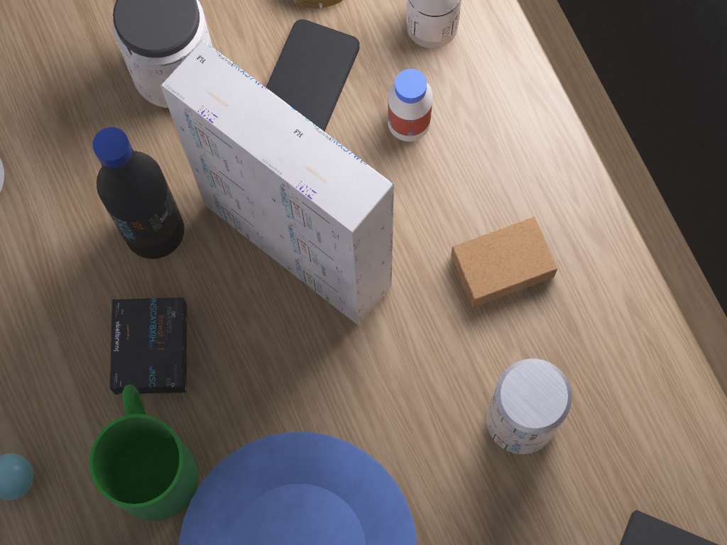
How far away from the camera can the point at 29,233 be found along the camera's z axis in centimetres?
139.0

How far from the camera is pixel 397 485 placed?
1.299 meters

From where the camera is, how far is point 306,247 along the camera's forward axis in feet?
4.044

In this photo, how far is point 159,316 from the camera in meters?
1.335

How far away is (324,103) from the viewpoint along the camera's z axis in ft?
4.646

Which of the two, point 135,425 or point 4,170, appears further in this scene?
point 4,170

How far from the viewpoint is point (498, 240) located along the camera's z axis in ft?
4.431

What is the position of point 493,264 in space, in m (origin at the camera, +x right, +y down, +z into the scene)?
(0.124, -0.008, 1.344)

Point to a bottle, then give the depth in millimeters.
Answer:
(410, 106), 1339 millimeters

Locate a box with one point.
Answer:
(503, 262)

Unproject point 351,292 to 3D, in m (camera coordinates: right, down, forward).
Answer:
(-0.010, 0.018, 1.257)

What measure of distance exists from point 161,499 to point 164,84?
357mm

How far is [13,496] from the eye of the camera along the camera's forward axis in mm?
1289

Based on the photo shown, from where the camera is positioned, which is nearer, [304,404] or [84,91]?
[304,404]

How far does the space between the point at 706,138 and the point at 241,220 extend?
73.3 cm

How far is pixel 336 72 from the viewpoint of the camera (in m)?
1.425

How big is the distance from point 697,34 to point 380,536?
2.505 feet

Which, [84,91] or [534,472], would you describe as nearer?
[534,472]

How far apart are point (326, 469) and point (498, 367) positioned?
0.191 metres
